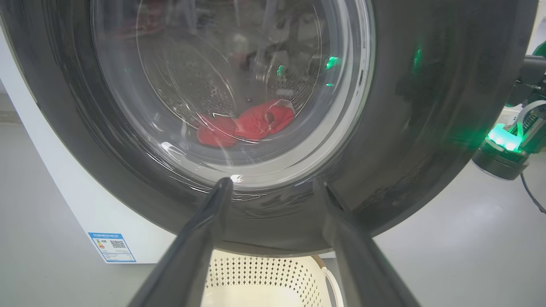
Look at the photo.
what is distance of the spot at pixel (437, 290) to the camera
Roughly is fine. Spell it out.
Forty-nine centimetres.

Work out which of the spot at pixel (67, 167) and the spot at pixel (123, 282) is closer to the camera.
The spot at pixel (67, 167).

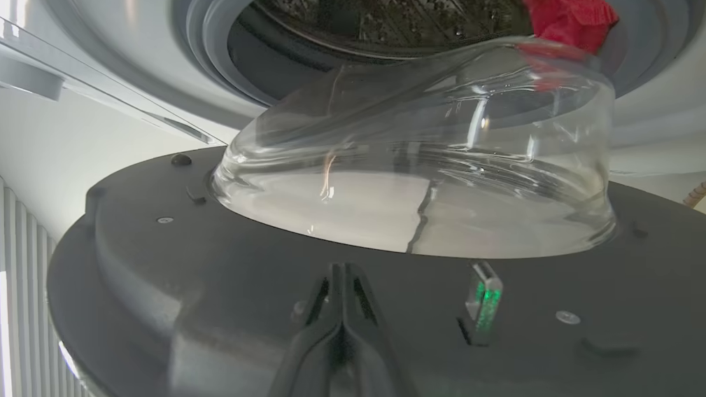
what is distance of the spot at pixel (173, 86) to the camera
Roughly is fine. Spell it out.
Twenty-eight centimetres.

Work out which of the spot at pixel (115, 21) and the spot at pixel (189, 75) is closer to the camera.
The spot at pixel (115, 21).

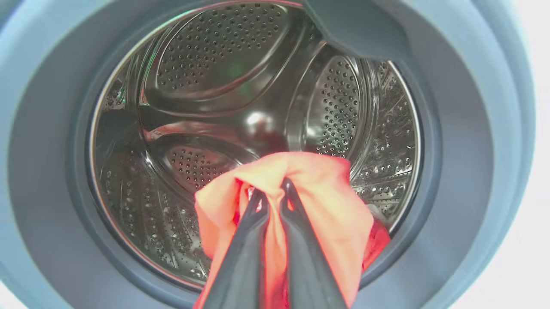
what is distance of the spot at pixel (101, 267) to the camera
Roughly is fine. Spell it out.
Eighteen centimetres.

